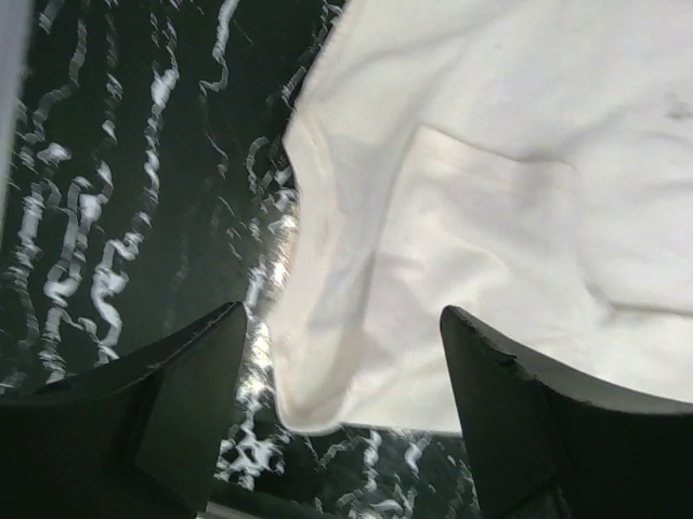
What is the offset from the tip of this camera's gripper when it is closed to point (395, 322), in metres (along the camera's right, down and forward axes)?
(0.038, 0.026, 0.174)

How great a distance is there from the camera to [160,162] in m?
0.322

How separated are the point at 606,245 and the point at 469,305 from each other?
0.107 m

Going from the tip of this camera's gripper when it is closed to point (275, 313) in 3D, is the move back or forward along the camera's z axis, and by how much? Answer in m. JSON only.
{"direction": "forward", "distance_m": 0.180}

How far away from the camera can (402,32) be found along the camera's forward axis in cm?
28.9

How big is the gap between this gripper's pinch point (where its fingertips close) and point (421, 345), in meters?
0.190

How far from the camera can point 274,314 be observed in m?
0.330

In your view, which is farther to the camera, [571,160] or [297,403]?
[297,403]

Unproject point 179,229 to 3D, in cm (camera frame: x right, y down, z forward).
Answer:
(-13.2, -2.6, 32.8)

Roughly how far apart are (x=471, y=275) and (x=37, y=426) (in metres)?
0.293

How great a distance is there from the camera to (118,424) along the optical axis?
0.070m

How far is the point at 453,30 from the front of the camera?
28.7 cm

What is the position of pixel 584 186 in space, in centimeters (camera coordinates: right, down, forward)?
(16.8, -5.5, 29.8)

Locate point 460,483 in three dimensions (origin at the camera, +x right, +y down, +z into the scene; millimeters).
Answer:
(92, 180, 340)

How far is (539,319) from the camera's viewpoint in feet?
1.031

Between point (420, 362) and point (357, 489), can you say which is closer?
point (420, 362)

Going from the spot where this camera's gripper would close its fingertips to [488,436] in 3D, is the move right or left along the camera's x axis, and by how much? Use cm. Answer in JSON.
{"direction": "right", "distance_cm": 3.6}

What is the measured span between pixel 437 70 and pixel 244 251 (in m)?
0.193

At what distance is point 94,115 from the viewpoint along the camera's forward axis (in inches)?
12.63

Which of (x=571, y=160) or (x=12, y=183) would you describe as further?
(x=12, y=183)

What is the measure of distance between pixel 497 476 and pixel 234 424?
29.5cm

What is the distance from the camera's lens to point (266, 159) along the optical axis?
31.5 cm

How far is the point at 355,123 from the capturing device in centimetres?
30.5

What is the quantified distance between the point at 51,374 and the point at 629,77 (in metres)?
0.505

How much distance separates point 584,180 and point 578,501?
0.283 metres
